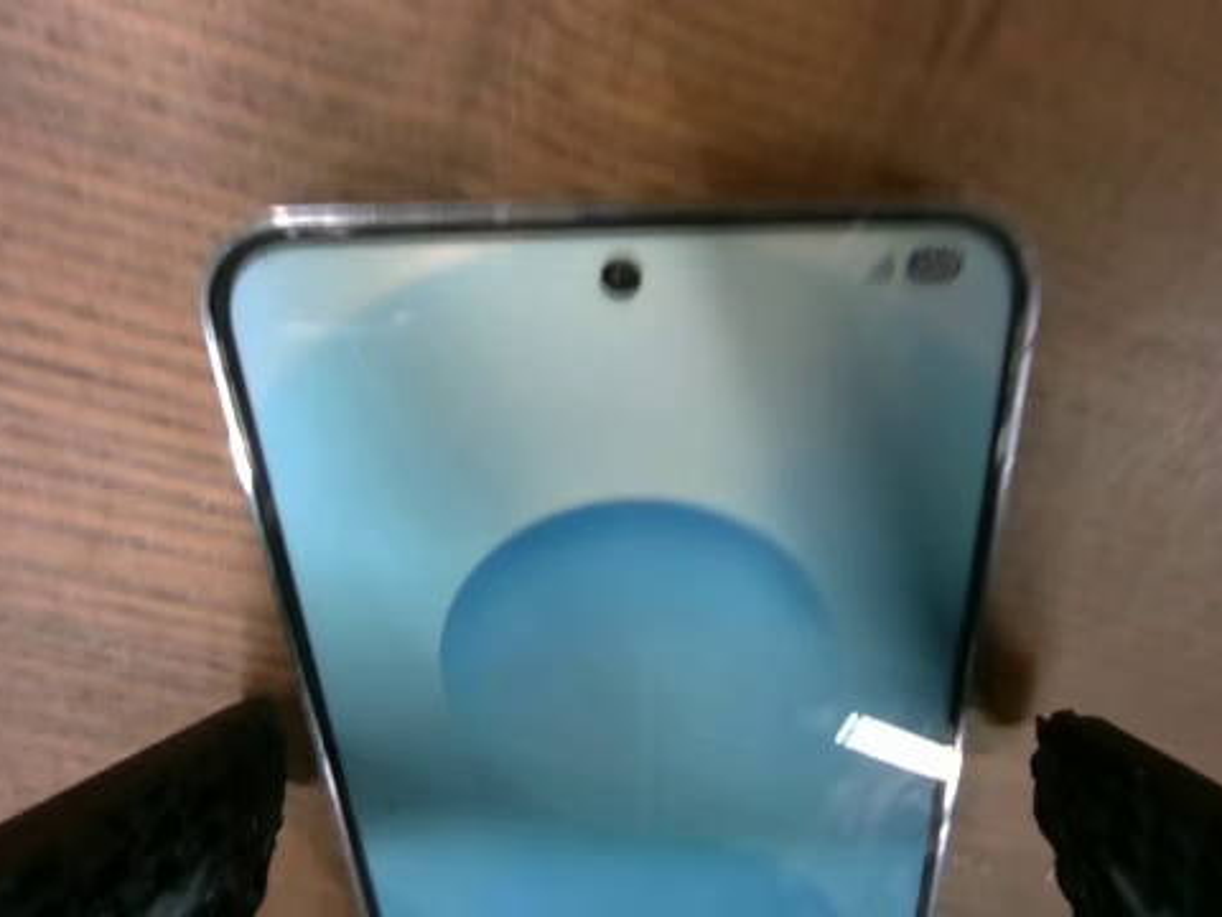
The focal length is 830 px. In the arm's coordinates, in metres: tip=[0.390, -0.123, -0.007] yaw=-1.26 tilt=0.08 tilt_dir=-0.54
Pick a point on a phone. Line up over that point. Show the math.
Phone: pixel (619, 431)
Spot straight below the gripper: (668, 753)
Gap right in the image ~ -0.005 m
Gap up in the image ~ 0.039 m
Image right, in the arm's axes = (cos(yaw), sin(yaw)) = (cos(-1.26), sin(-1.26)) = (0.306, -0.952)
Image up, in the arm's axes = (-sin(yaw), cos(yaw)) = (0.952, 0.306)
Move = gap right * image right + gap up * image up = -0.005 * (0.306, -0.952) + 0.039 * (0.952, 0.306) = (0.036, 0.017) m
Goal = tip + move = (0.390, -0.123) + (0.036, 0.017) = (0.426, -0.106) m
Length of the move = sqrt(0.036**2 + 0.017**2) = 0.040 m
Lined up already (within 0.02 m)? 0.040 >= 0.02, so no
